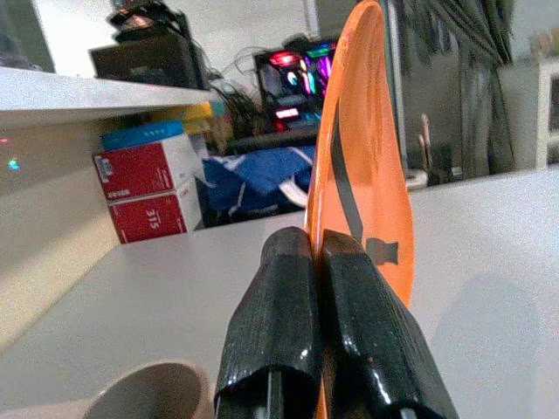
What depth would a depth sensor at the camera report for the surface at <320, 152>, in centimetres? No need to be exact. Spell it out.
Nine centimetres
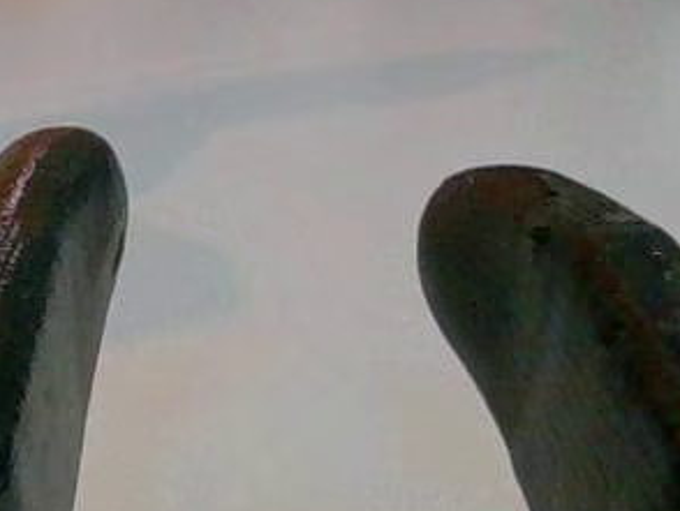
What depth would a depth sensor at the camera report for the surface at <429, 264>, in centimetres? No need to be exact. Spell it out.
Eleven centimetres
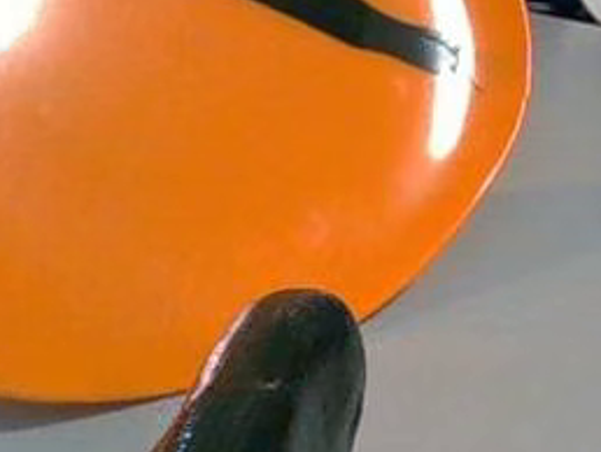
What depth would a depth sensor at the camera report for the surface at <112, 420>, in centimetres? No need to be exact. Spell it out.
Twenty centimetres
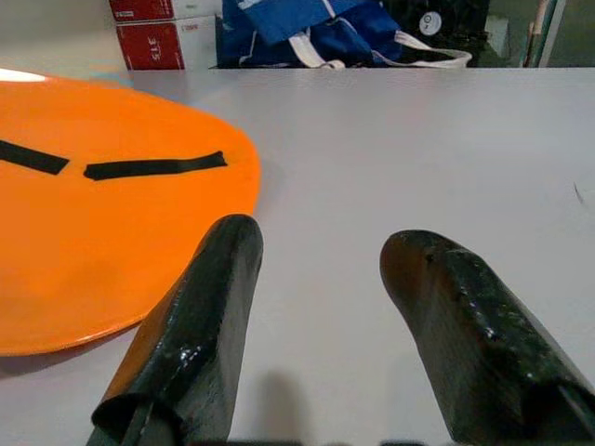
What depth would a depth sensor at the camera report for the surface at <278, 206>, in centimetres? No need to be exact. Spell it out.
Twenty-six centimetres
